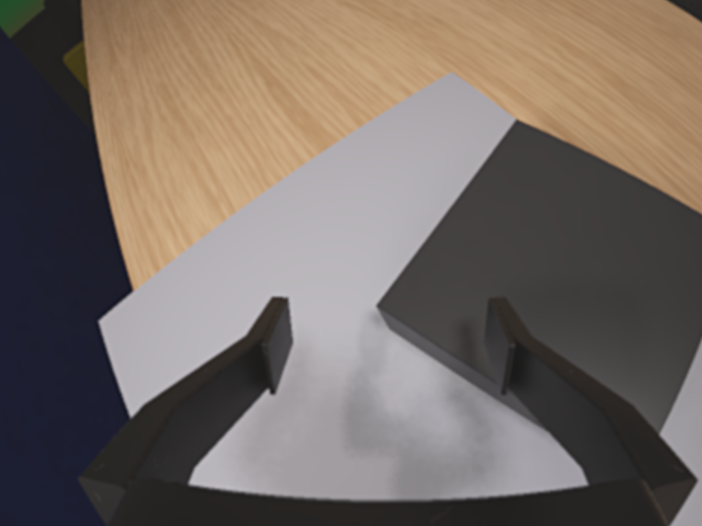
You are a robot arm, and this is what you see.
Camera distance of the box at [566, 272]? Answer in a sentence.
It's roughly 19.5 cm from the lens.
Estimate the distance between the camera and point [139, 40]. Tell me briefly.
Around 49.8 cm.
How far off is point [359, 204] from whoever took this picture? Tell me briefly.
Maybe 29.0 cm.
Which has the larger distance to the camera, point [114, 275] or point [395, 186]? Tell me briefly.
Point [114, 275].
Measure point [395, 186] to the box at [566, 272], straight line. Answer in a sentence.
I get 13.2 cm.
